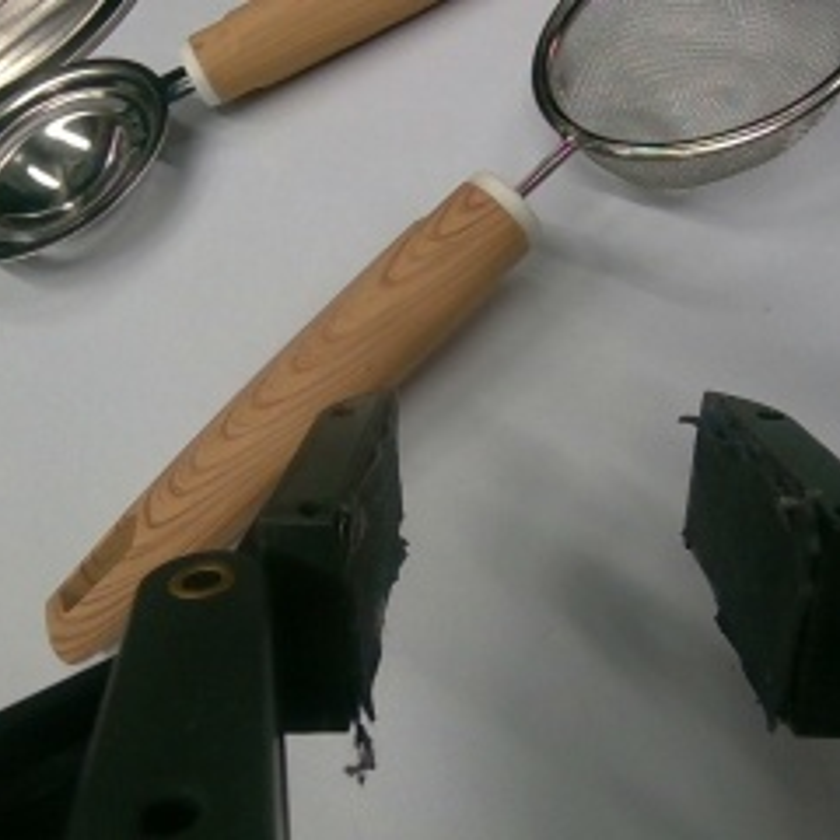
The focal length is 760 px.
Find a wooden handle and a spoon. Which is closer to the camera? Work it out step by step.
Wooden handle: pixel (397, 309), depth ≈ 14.1 cm
Spoon: pixel (54, 155), depth ≈ 21.1 cm
Depths: 14.1 < 21.1
Closer to the camera: wooden handle
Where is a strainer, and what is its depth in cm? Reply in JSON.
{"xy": [687, 85], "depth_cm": 17.8}
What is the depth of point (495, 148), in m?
0.18
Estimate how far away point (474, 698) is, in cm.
13.4
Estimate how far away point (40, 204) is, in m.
0.20
